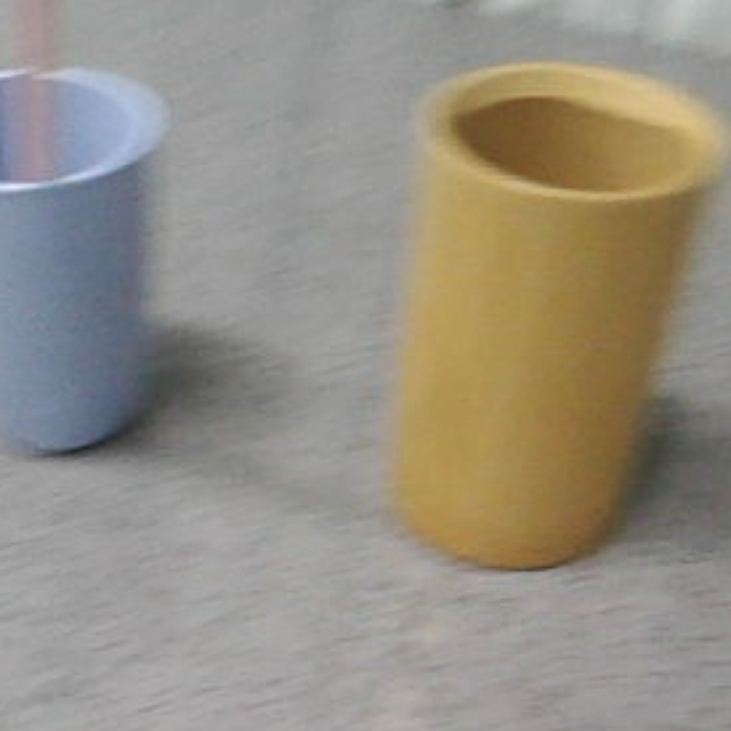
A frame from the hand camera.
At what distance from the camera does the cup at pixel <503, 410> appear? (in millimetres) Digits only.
375
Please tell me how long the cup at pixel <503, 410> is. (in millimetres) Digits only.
148
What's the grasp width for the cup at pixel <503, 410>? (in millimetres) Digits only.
74
